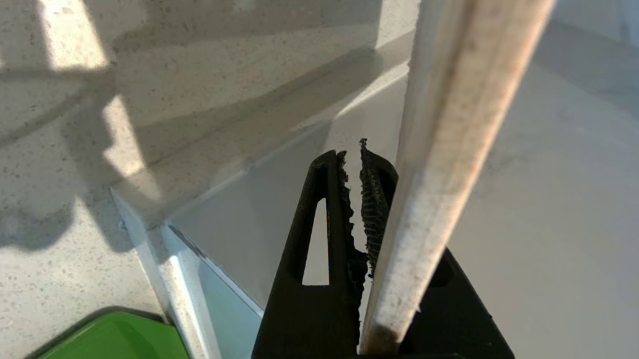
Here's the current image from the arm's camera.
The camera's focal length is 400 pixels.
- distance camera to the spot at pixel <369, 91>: 41.2 cm
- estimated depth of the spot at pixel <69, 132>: 24.7 cm
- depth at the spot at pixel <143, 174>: 30.2 cm
